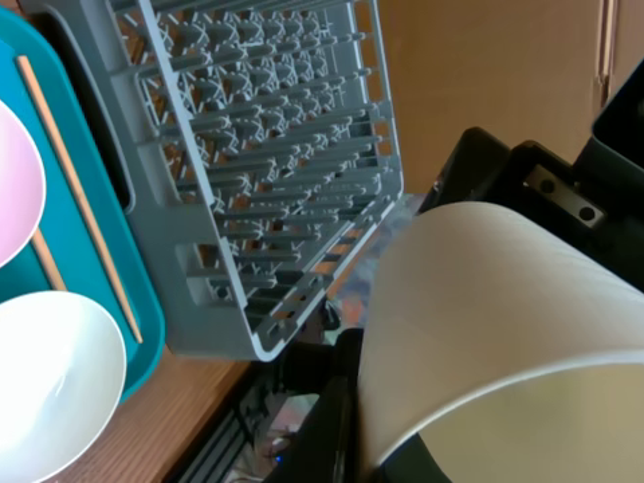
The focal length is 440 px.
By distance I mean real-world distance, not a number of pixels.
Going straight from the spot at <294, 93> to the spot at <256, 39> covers 0.08 metres.
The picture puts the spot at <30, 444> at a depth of 0.31 metres.
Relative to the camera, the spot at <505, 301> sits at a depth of 0.07 metres.
